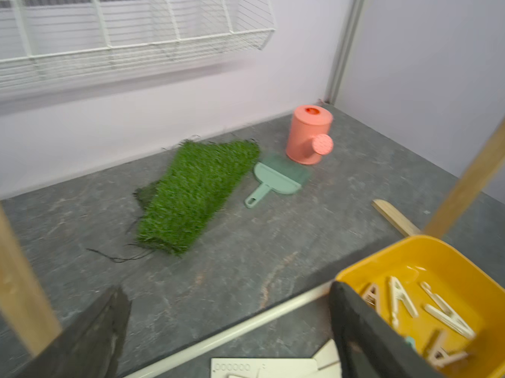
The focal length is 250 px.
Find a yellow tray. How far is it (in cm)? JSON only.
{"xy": [419, 259], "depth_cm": 44.2}
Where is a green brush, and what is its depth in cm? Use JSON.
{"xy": [281, 174], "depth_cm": 62.8}
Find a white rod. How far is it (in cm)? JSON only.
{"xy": [163, 366], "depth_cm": 33.9}
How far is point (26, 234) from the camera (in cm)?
49.5
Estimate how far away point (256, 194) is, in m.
0.58
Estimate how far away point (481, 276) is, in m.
0.38
